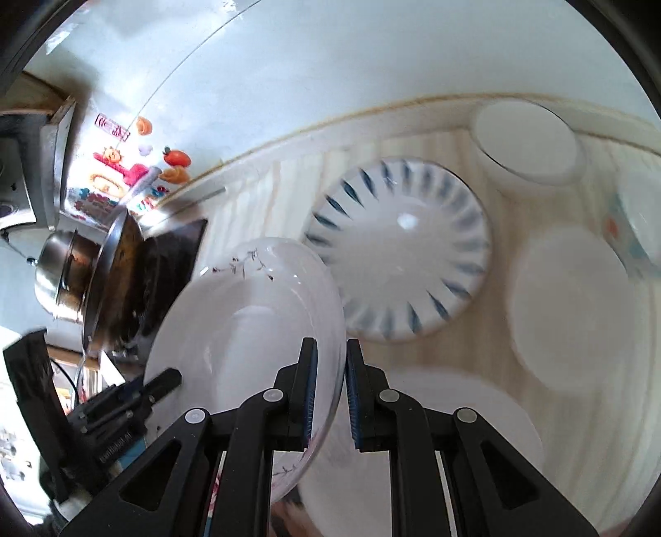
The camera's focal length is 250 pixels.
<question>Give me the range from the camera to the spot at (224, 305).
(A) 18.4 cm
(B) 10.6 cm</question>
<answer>(A) 18.4 cm</answer>
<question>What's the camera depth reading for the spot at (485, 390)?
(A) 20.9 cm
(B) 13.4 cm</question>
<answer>(B) 13.4 cm</answer>
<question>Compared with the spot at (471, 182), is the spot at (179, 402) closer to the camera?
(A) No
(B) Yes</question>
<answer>(B) Yes</answer>
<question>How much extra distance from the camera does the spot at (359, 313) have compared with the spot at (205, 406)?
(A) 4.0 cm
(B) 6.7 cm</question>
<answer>(B) 6.7 cm</answer>
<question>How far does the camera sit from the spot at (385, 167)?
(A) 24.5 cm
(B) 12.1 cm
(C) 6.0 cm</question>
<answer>(A) 24.5 cm</answer>
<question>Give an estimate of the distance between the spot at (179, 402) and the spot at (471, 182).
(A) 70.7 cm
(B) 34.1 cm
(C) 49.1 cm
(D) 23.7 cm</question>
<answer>(B) 34.1 cm</answer>
